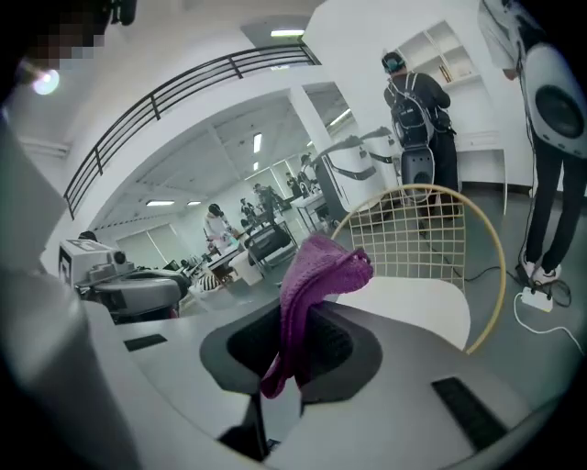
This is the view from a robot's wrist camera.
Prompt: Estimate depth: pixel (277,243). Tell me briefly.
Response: Roughly 145 centimetres.

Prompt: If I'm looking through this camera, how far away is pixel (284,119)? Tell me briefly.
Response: Maybe 304 centimetres.

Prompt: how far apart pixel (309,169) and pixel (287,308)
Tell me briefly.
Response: Roughly 308 centimetres in a straight line.

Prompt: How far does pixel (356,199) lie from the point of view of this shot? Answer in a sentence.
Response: The camera is 155 centimetres from pixel (356,199).

